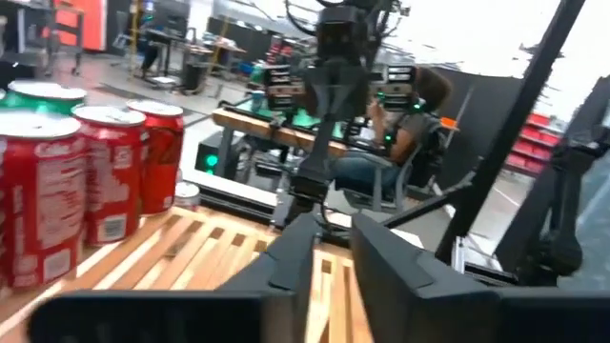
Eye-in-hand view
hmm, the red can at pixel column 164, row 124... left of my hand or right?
Left
